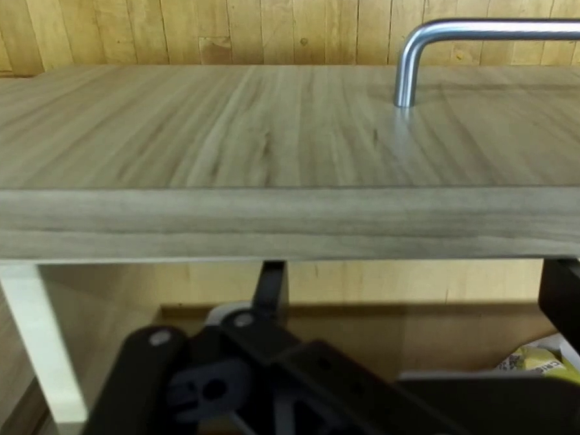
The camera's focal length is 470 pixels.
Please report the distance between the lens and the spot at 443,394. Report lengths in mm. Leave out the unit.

90

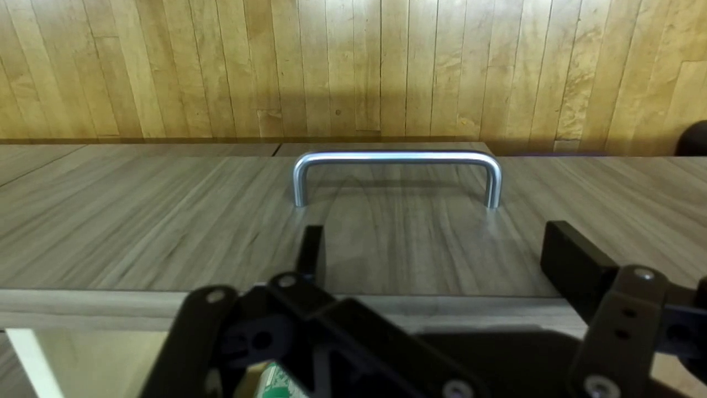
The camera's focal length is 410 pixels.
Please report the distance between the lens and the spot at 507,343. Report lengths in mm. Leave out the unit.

93

